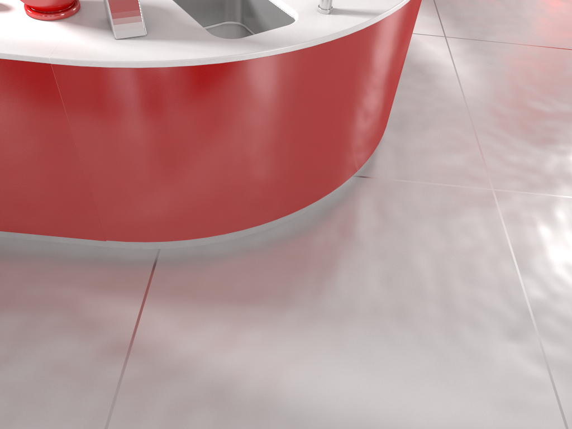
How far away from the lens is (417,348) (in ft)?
5.95

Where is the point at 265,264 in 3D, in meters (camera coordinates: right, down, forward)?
(-0.09, 0.20, 2.01)

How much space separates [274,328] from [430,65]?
2.14m

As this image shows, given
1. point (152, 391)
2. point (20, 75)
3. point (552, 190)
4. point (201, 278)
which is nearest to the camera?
point (20, 75)

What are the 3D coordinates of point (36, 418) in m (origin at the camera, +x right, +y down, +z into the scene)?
(-0.78, 0.64, 1.55)

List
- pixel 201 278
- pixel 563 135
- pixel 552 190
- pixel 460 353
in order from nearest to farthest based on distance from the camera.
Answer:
pixel 460 353, pixel 201 278, pixel 552 190, pixel 563 135

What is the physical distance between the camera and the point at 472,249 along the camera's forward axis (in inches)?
84.7

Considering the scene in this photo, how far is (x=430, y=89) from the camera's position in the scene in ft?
9.74

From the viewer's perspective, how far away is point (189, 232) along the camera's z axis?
75.6 inches

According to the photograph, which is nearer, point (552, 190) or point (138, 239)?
point (138, 239)

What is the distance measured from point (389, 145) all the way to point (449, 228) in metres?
0.59

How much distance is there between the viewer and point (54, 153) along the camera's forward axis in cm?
160

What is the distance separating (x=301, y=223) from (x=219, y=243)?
1.23 feet

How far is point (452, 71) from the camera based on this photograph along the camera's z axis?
10.2 feet

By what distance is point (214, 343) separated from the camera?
1765mm

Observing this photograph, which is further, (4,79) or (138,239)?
(138,239)

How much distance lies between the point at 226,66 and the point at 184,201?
56 centimetres

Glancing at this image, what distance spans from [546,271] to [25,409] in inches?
80.2

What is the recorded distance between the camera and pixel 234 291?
75.5 inches

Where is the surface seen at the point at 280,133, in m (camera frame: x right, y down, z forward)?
(-0.02, -0.28, 1.71)

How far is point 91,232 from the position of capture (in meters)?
1.89

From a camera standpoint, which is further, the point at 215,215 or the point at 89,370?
the point at 215,215

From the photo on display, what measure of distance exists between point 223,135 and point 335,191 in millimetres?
852
